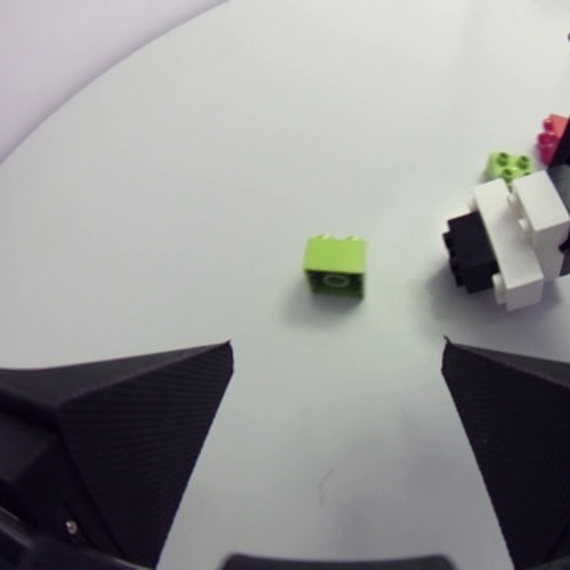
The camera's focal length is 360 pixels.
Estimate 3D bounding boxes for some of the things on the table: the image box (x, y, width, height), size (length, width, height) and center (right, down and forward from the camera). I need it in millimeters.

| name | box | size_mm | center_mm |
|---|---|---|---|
| green toy brick | [304, 234, 62, 64] | [31, 20, 32] | [28, -9, 194] |

